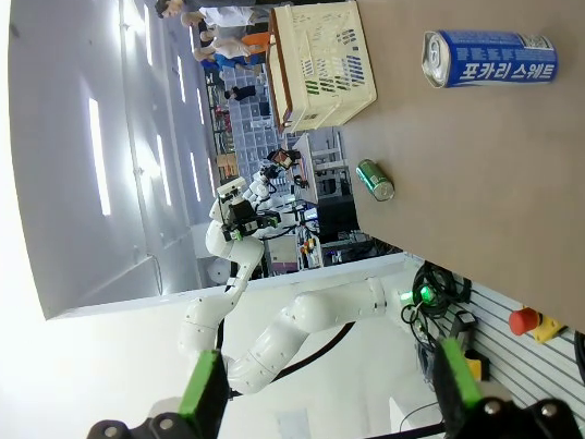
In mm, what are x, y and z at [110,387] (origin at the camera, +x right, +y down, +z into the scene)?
(-687, 629, 1298)

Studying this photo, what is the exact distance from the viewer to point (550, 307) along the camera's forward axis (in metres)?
0.414

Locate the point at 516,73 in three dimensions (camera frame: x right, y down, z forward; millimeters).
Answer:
(205, -135, 307)

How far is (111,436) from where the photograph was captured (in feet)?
0.271

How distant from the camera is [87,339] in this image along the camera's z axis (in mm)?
1315

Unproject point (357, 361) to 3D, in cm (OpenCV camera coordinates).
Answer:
(21.7, 46.7, 124.4)

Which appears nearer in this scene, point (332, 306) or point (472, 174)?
point (472, 174)

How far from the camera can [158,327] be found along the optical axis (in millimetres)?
1296

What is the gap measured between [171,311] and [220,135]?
408.2 cm

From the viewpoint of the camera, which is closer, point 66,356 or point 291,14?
point 291,14

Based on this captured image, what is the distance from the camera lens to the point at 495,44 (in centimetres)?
29.1

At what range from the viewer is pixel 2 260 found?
1.629 m

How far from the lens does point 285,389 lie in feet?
4.106

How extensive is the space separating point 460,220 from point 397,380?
78.3 centimetres

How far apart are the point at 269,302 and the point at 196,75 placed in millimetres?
4719

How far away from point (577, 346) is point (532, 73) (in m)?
0.344

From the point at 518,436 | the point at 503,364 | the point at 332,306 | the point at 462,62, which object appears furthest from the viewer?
the point at 332,306

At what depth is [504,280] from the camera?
1.753ft

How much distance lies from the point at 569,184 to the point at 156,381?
136.8 centimetres

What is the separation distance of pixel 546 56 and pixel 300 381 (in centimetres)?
119.6

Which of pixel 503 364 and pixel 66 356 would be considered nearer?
pixel 503 364

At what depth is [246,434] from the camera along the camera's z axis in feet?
4.099

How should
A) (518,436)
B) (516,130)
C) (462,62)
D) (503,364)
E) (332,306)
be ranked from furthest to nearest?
(332,306) > (503,364) > (516,130) > (462,62) > (518,436)
